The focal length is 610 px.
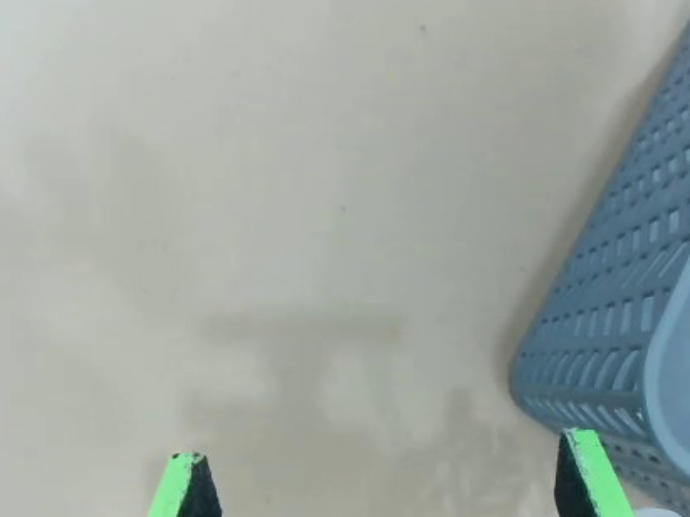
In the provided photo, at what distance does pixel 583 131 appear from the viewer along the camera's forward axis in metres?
0.277

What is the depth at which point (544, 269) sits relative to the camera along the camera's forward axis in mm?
263

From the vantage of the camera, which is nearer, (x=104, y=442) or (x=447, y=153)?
(x=104, y=442)

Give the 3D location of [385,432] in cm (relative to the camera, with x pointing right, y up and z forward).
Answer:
(1.6, -7.1, 24.4)

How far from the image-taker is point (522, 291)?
0.854 ft

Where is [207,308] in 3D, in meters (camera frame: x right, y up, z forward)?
(-0.057, -0.020, 0.247)

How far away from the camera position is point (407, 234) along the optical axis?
0.260m

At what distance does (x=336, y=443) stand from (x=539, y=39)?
0.216 metres

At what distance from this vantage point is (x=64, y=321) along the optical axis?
241 millimetres

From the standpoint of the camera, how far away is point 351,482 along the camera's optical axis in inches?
9.42

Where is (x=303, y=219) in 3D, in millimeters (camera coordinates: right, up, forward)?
(-18, 17, 257)

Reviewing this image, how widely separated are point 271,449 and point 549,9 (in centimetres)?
25.3

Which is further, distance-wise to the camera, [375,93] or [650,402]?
[375,93]

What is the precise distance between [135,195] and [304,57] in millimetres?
97

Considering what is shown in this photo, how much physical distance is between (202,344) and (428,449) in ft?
0.338

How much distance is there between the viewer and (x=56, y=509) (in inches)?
8.90

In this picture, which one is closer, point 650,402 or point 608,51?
point 650,402

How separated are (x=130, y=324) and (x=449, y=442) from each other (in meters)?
0.142

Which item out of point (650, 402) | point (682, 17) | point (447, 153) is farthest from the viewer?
point (682, 17)

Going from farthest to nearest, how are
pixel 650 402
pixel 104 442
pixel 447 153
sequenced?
pixel 447 153
pixel 104 442
pixel 650 402

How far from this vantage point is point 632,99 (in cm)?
28.4

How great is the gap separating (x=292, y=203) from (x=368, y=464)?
0.113m

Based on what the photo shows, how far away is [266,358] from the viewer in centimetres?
24.5
